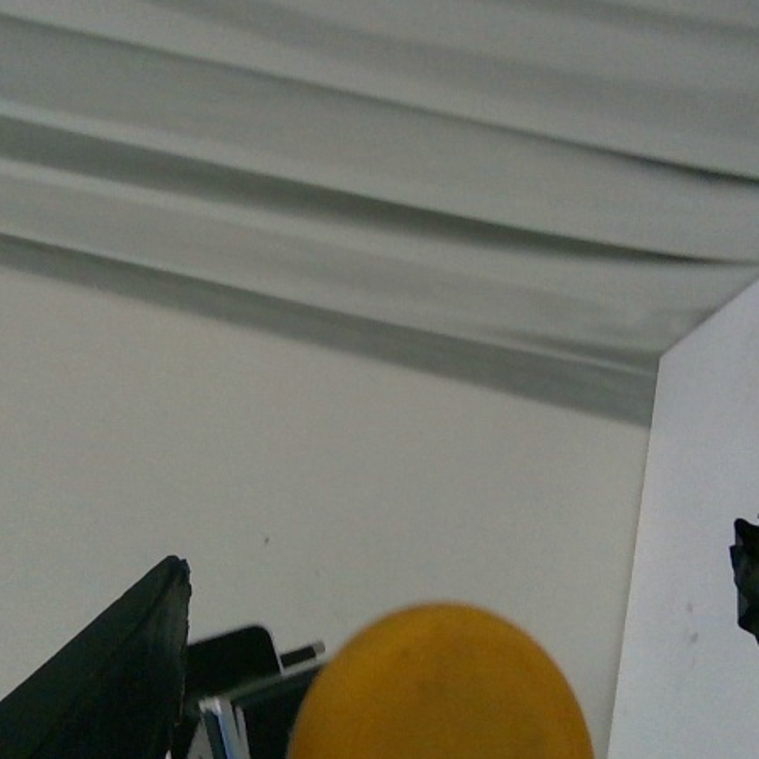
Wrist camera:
Determine the vertical component, in the gripper camera image, of the cap @ (x=441, y=714)'s offset from the gripper's pointing line. No need to be exact. Tell me briefly.
=> Nudge it 2 mm down.
How far away does the cap @ (x=441, y=714) sit from the point where this was shot? No need to be exact. Tell me briefly.
=> Looks like 80 mm.
